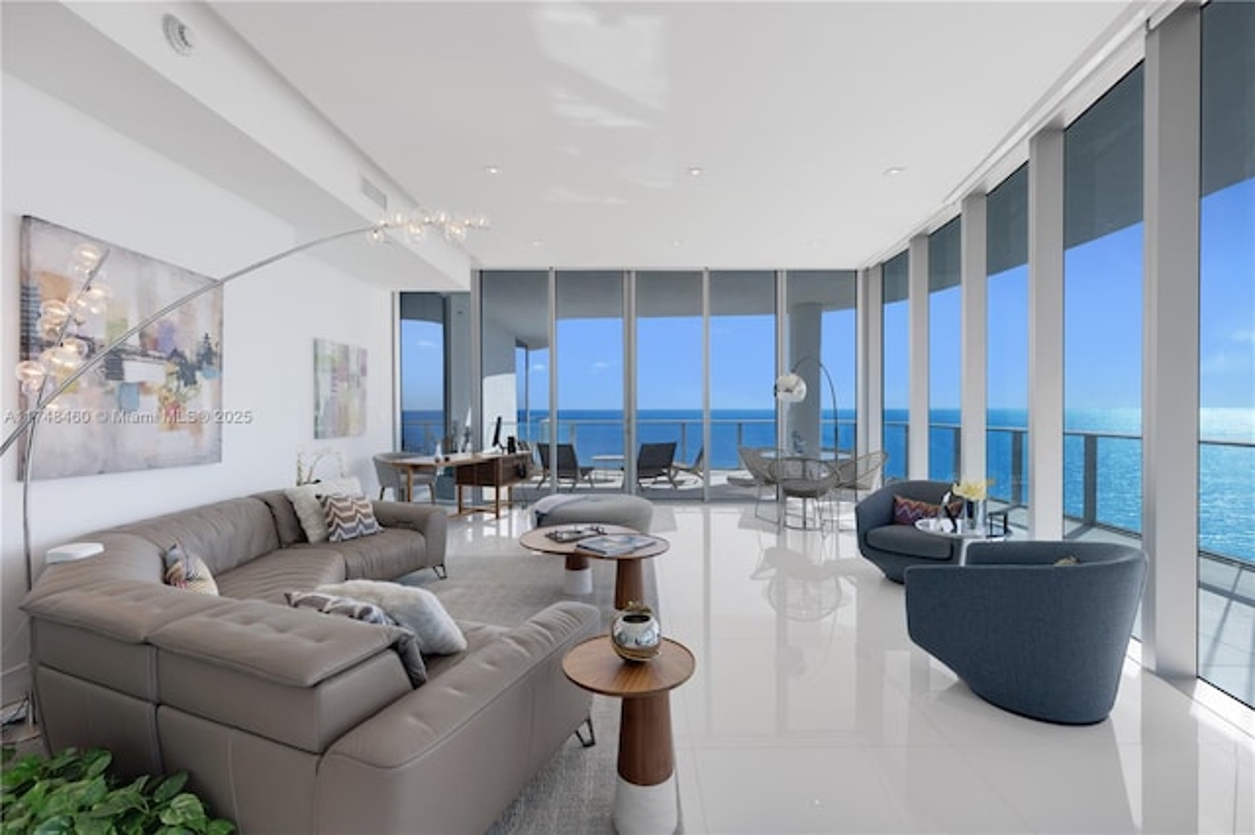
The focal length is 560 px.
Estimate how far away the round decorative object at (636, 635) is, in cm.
175.3
